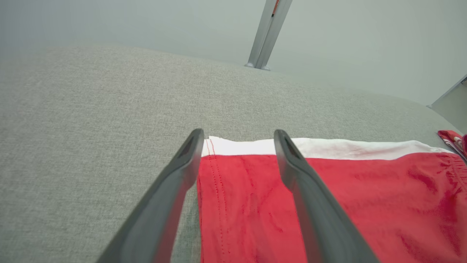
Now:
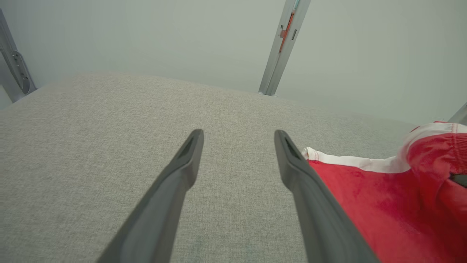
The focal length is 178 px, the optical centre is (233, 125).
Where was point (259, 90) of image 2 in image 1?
[248, 61]
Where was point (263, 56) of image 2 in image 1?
[253, 19]
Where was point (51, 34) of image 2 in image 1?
out of view
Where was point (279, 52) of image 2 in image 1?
[272, 15]
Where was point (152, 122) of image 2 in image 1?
[101, 115]
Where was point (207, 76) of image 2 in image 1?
[187, 45]
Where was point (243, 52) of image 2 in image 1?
[229, 14]
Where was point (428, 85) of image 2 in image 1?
[429, 58]
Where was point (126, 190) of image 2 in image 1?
[55, 228]
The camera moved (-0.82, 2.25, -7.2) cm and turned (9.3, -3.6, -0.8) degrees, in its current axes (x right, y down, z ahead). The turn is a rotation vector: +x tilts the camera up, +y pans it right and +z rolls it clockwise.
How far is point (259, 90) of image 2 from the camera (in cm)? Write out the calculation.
Same point in image 1: (248, 61)
Lens distortion: small
With the camera's turn undone = (248, 61) rotated by (-9.3, 3.6, 0.8) degrees = (259, 92)
Parallax in y = 92 − 90 = 2 px, too small to triangulate
Estimated depth ≈ 76.9 cm
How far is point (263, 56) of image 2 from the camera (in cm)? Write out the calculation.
Same point in image 1: (253, 19)
Lens distortion: small
With the camera's turn undone = (253, 19) rotated by (-9.3, 3.6, 0.8) degrees = (264, 55)
Parallax in x = 264 − 263 = 1 px, too small to triangulate
Estimated depth ≈ 68.1 cm
